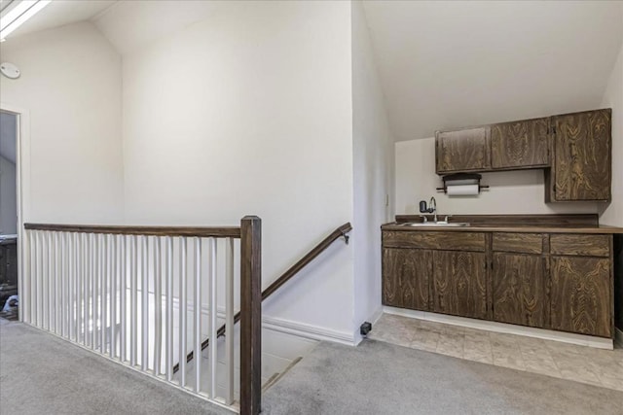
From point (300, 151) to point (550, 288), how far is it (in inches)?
91.4

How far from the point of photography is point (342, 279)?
240 centimetres

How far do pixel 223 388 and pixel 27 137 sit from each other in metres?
3.29

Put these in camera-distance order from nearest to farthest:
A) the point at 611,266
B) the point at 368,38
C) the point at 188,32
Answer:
the point at 611,266 → the point at 368,38 → the point at 188,32

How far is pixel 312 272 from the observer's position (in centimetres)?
254

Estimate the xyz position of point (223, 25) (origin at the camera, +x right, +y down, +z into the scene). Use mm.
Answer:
(-907, -1873, 3084)

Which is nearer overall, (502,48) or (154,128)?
(502,48)

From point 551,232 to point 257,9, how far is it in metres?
3.22

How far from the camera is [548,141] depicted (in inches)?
107

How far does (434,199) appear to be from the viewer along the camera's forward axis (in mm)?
3482

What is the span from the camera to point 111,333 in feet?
6.79

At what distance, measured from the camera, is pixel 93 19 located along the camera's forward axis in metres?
3.68

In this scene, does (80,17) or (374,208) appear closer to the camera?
(374,208)

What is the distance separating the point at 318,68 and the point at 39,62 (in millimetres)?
3139

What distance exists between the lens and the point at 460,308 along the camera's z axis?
274 cm

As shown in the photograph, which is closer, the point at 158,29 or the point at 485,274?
the point at 485,274

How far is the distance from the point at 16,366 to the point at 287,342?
6.34 feet

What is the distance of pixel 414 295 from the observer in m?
2.94

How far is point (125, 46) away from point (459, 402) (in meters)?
5.04

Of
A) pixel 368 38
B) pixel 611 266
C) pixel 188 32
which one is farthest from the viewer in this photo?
pixel 188 32

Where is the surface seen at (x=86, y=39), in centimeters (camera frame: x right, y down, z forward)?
(-277, -207, 368)

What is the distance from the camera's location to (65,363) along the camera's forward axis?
6.87 ft

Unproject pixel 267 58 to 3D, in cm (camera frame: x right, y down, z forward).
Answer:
(-41, -138, 278)
